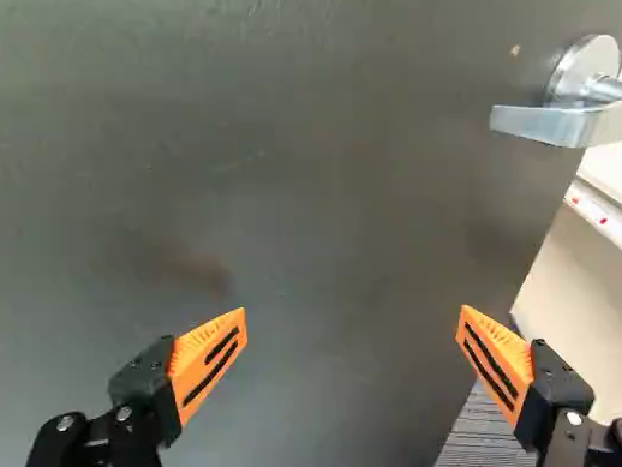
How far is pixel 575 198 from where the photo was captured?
0.733m

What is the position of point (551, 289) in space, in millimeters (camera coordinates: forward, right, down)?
(1020, 954, 222)

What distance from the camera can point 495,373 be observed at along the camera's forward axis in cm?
12.5

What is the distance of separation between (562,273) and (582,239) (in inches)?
5.85

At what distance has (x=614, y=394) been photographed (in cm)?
69.4

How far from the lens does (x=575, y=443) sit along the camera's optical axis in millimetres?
80

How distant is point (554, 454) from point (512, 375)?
0.036m

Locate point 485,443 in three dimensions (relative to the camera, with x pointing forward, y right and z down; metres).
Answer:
(0.822, 0.561, 0.679)

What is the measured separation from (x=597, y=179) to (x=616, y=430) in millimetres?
957

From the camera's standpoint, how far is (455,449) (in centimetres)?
82.1

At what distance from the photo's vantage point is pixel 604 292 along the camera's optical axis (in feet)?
2.582

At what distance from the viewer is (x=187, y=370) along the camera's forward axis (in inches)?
5.19

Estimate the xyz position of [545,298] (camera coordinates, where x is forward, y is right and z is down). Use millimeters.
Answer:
(1039, 947, 260)

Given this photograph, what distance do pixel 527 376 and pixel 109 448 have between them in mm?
160

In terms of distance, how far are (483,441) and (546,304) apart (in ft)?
1.920

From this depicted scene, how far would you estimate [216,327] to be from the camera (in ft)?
0.536

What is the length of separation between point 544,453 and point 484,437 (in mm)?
1084

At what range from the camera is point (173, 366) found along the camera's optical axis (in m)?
0.129
